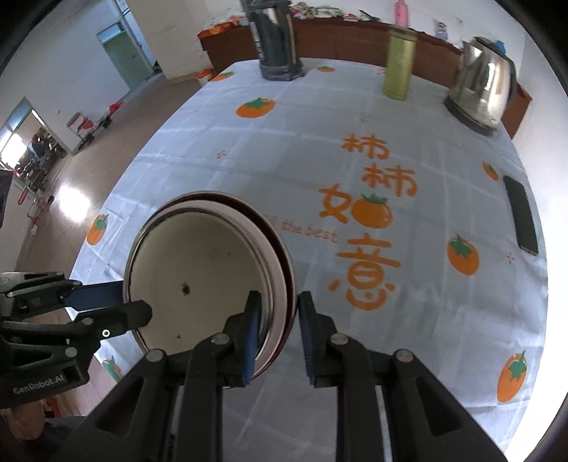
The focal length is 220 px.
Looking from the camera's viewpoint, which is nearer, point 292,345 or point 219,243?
point 219,243

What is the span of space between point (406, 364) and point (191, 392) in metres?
0.075

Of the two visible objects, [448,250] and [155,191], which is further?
[155,191]

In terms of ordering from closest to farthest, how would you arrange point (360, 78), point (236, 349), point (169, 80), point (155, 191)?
point (236, 349) < point (155, 191) < point (360, 78) < point (169, 80)

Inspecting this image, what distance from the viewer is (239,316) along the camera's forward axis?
10.2 centimetres

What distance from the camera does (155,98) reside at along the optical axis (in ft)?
8.893

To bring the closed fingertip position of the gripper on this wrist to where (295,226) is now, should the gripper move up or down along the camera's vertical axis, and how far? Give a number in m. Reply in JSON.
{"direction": "up", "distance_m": 0.058}

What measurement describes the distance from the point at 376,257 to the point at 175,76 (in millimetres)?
4359

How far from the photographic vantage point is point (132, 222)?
34.9 centimetres

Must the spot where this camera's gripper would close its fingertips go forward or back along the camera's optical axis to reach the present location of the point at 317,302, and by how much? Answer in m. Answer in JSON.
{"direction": "forward", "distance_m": 0.106}

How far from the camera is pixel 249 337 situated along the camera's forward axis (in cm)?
8.4

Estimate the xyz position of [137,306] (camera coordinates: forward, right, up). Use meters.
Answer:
(0.117, -0.092, -0.041)

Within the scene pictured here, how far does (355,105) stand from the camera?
0.370 metres

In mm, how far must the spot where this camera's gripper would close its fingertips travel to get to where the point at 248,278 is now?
30

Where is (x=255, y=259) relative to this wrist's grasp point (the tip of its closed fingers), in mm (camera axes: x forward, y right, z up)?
(-17, -12, 28)

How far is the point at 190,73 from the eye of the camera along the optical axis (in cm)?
260.5

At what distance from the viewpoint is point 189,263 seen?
6.18 inches

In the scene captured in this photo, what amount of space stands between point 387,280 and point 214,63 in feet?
10.040

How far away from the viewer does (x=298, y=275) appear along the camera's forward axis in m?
0.252

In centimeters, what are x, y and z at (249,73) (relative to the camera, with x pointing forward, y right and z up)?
(53.1, -8.9, 53.7)

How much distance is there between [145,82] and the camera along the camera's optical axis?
12.223ft

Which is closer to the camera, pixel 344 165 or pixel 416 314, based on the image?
pixel 416 314

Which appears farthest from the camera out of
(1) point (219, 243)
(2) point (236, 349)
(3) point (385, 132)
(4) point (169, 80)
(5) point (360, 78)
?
(4) point (169, 80)

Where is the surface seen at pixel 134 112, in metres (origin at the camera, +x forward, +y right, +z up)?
(2.741, -2.579, 2.355)

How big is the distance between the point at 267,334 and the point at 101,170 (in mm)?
3309

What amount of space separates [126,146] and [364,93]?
298.8 centimetres

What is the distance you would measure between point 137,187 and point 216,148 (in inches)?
7.77
